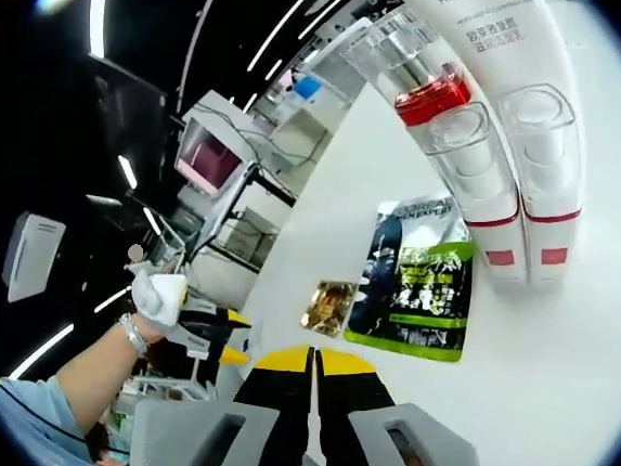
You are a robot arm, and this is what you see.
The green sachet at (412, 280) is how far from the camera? Approximately 0.178 m
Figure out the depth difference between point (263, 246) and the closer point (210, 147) Approximately 2.001 m
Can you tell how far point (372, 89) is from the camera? Approximately 0.658 m
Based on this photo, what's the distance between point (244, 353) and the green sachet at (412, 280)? Approximately 0.273 m
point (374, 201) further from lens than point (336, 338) Yes
